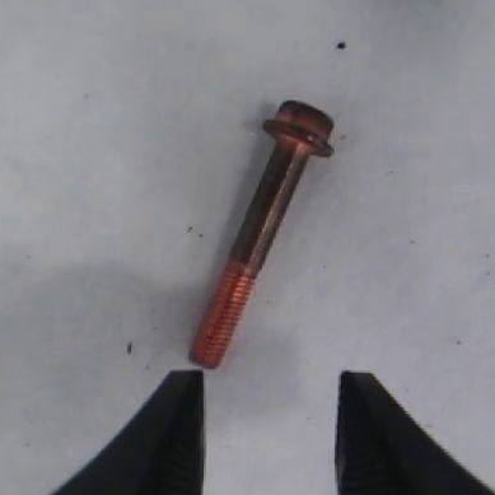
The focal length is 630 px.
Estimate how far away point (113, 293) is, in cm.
16.8
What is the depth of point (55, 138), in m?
0.17
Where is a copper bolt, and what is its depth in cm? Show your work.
Pixel: (267, 230)
Edges: (202, 318), (314, 108)
Size in pixels = √((314 − 202)² + (318 − 108)²) = 238 px
Real size ≈ 6.4 cm
Distance from the camera = focal length × real size ÷ size in pixels = 630 × 6.4 ÷ 238 = 16.9 cm
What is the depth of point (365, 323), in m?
0.18
